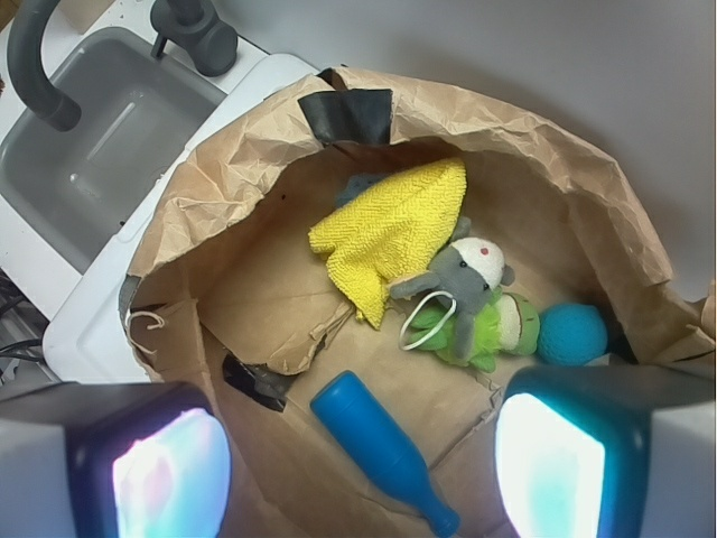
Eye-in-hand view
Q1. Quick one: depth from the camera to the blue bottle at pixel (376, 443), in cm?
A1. 20.4 cm

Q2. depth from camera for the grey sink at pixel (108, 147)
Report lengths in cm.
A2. 37.2 cm

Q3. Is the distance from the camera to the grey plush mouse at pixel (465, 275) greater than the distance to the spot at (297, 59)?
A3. Nope

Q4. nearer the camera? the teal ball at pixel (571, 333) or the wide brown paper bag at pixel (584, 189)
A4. The wide brown paper bag

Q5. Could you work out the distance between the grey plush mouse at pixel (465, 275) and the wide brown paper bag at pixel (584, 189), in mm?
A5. 67 mm

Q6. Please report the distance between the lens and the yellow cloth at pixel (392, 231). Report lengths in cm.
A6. 19.3 cm

